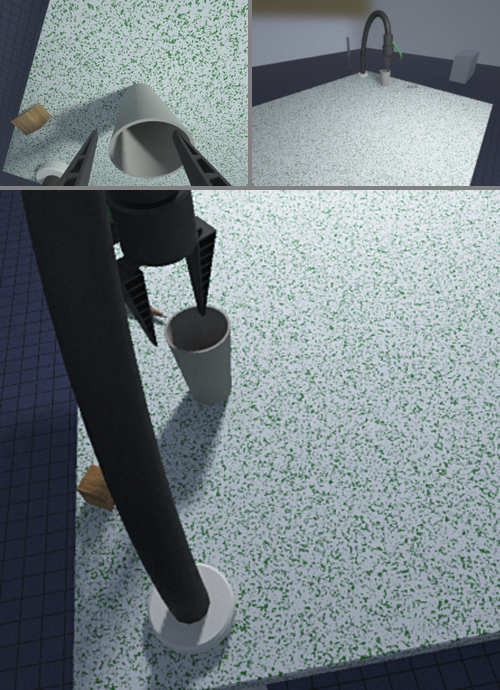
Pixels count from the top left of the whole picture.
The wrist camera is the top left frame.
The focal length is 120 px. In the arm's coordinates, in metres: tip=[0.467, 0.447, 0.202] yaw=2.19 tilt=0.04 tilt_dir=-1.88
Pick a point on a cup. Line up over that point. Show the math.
Cup: at (146, 138)
Going straight down, the gripper lands at: (131, 88)
Gap right in the picture ≈ 0.019 m
Gap up in the picture ≈ -0.051 m
Picture right, in the arm's axes = (cos(yaw), sin(yaw)) = (cos(2.19), sin(2.19)) = (-0.580, 0.814)
Picture up, in the arm's axes = (-sin(yaw), cos(yaw)) = (-0.814, -0.580)
Move = gap right × picture right + gap up × picture up = 0.019 × (-0.580, 0.814) + (-0.051) × (-0.814, -0.580) = (0.030, 0.045) m
Goal = tip + move = (0.467, 0.447) + (0.030, 0.045) = (0.497, 0.492) m
Length of the move = √(0.030² + 0.045²) = 0.054 m
Lined up to begin with (within 0.02 m)? 0.054 ≥ 0.02, so no
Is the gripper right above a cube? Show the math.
Cube: at (32, 119)
Going straight down, the gripper lands at: (131, 88)
Gap right in the picture ≈ -0.166 m
Gap up in the picture ≈ -0.045 m
Picture right, in the arm's axes = (cos(yaw), sin(yaw)) = (cos(2.19), sin(2.19)) = (-0.580, 0.814)
Picture up, in the arm's axes = (-sin(yaw), cos(yaw)) = (-0.814, -0.580)
Move = gap right × picture right + gap up × picture up = -0.166 × (-0.580, 0.814) + (-0.045) × (-0.814, -0.580) = (0.133, -0.109) m
Goal = tip + move = (0.467, 0.447) + (0.133, -0.109) = (0.600, 0.338) m
Length of the move = √(0.133² + (-0.109)²) = 0.172 m
Lined up (within 0.02 m)? 0.172 ≥ 0.02, so no
